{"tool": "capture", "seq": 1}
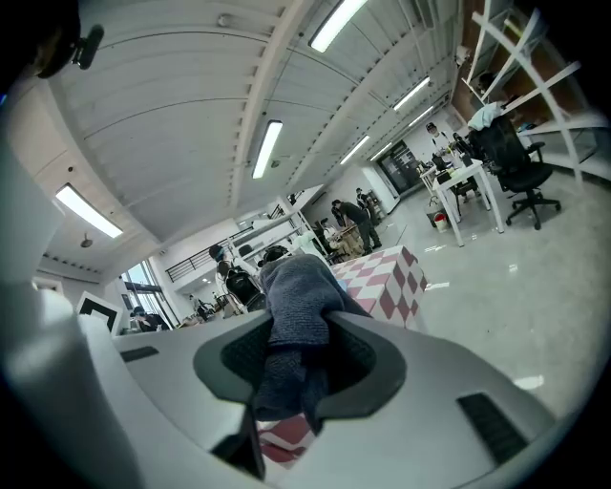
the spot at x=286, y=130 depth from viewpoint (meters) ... 2.23
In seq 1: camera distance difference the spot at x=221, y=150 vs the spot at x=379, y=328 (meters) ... 1.76
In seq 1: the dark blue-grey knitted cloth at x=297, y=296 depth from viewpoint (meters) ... 0.09
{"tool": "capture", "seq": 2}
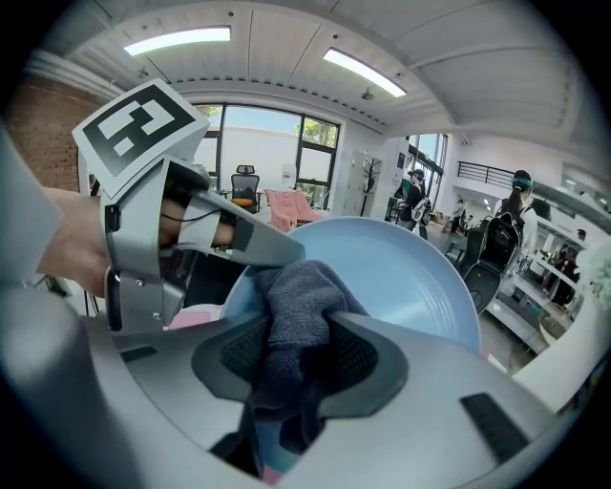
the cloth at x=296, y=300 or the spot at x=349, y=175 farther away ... spot at x=349, y=175
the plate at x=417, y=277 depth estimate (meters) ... 0.15
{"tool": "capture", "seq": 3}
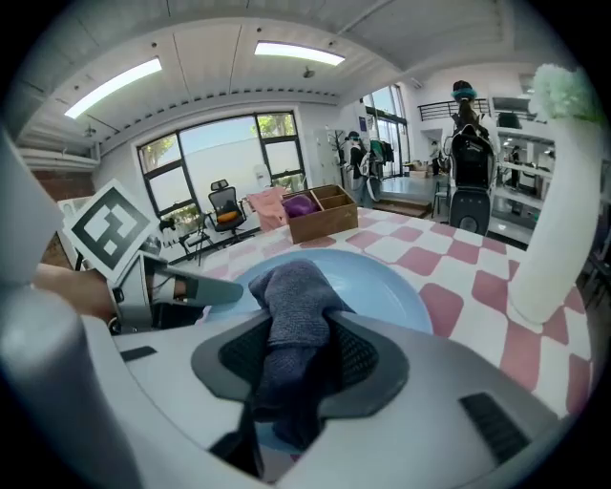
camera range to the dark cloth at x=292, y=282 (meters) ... 0.10
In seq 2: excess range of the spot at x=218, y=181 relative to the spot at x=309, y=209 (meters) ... 0.54
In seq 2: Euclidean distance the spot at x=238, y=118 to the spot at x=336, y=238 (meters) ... 3.59
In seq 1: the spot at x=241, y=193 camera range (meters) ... 3.18
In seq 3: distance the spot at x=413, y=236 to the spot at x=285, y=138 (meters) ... 3.67
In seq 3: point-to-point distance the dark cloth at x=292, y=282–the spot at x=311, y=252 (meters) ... 0.17
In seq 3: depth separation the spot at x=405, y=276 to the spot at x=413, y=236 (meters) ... 0.09
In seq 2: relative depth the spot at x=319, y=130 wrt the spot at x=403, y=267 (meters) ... 2.73
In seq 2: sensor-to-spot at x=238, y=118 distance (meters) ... 2.33
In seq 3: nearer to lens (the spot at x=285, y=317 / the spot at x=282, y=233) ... spot at x=285, y=317
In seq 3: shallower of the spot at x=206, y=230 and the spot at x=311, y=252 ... spot at x=311, y=252
